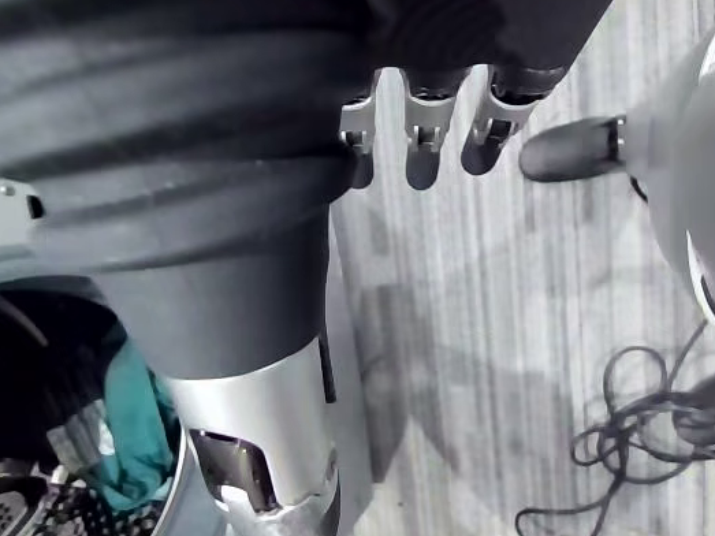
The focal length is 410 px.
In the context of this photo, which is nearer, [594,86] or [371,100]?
[371,100]

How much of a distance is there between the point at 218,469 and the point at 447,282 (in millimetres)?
558

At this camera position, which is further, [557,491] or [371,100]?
[557,491]

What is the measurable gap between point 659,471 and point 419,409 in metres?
0.313

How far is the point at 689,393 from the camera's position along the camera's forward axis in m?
0.500

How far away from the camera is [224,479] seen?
2.53 inches

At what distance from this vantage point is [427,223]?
1.986 feet

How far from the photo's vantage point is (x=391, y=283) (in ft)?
2.084

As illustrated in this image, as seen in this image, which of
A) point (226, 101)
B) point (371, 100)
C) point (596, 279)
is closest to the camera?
point (226, 101)

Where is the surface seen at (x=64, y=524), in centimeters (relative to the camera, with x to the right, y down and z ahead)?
(-31.1, 27.2, 42.5)

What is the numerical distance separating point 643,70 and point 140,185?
0.646 m

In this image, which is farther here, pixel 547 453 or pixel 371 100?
pixel 547 453

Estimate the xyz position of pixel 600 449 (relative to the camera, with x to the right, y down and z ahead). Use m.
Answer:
(0.322, 0.240, 0.546)

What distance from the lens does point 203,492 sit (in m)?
0.416

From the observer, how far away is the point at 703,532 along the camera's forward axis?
19.96 inches

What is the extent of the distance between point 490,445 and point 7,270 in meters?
0.597

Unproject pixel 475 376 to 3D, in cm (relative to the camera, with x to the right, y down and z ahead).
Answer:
(17.1, 15.7, 60.0)

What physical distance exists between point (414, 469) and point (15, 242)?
1.976 feet

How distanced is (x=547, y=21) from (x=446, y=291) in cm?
53.3

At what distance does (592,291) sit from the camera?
1.750 feet

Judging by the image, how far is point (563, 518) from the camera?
0.572 meters

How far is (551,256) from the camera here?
54.7 cm

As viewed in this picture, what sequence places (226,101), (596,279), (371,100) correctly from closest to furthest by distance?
1. (226,101)
2. (371,100)
3. (596,279)
